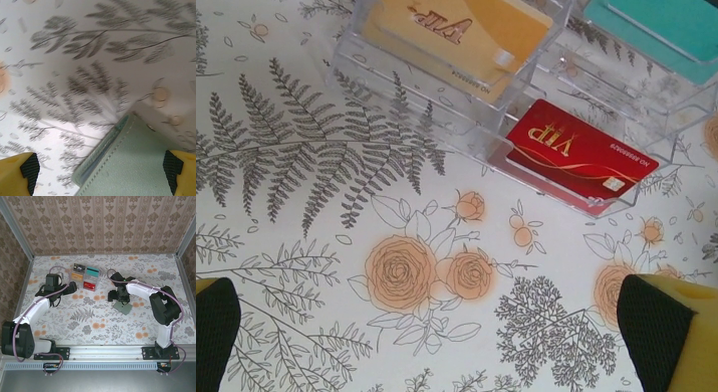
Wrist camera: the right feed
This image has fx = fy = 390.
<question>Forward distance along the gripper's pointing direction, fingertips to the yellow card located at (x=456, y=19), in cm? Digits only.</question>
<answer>14.2</answer>
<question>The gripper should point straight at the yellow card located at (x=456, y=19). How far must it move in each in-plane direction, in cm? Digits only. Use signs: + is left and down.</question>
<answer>(-1.7, -4.5)</answer>
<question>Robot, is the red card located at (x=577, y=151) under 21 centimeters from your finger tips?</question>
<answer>yes</answer>
